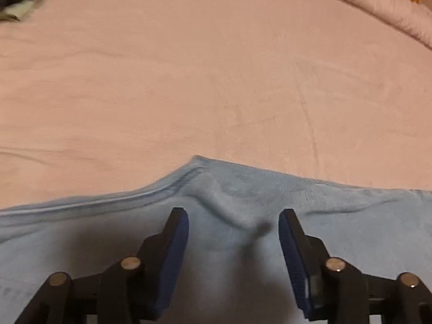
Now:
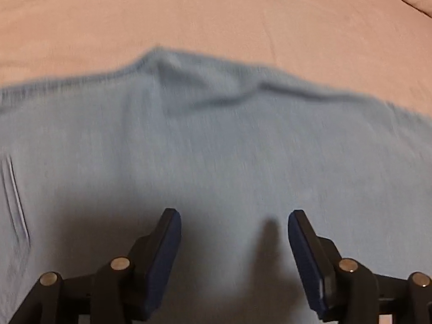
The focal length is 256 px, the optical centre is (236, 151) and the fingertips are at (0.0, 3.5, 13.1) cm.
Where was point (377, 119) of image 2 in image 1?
[406, 213]
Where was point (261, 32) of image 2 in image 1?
[300, 121]
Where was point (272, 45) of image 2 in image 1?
[312, 139]
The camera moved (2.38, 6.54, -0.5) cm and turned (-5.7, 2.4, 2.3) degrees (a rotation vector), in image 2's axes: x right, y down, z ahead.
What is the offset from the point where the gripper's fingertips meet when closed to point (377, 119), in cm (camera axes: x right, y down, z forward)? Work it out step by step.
In image 1: (406, 213)
Lens distortion: too large to triangulate
Depth by eye ≈ 21.7 cm
Right of the camera ≈ 13.5 cm
Down from the camera ≈ -3.0 cm
Offset = (right, down, depth) − fingertips = (13.5, -3.0, 21.7) − (0.0, 3.5, 13.1) = (13.5, -6.5, 8.6) cm
Would the fingertips close on that exact spot? no
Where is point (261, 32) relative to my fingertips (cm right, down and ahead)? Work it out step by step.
In image 1: (300, 121)
Lens distortion: too large to triangulate
Depth by eye ≈ 23.3 cm
Right of the camera ≈ 2.5 cm
Down from the camera ≈ -11.8 cm
Offset = (right, down, depth) − fingertips = (2.5, -11.8, 23.3) − (0.0, 3.5, 13.1) = (2.5, -15.3, 10.2) cm
Would the fingertips close on that exact spot? no
